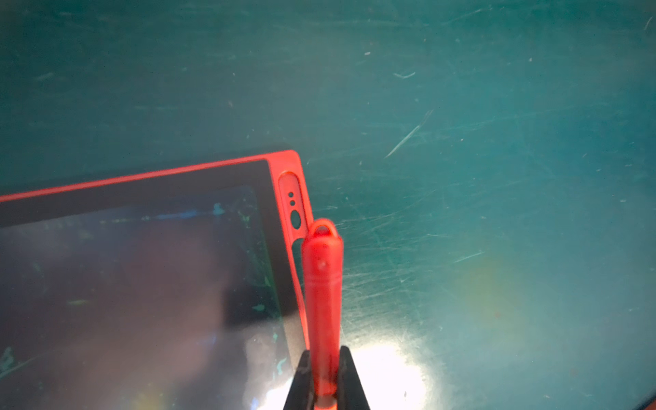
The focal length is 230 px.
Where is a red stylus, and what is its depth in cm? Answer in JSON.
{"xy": [322, 248], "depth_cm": 6.6}
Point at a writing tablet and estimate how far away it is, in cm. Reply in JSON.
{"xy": [153, 311], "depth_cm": 10.3}
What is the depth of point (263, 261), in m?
0.11
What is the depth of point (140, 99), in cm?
10.0
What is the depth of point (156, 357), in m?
0.10
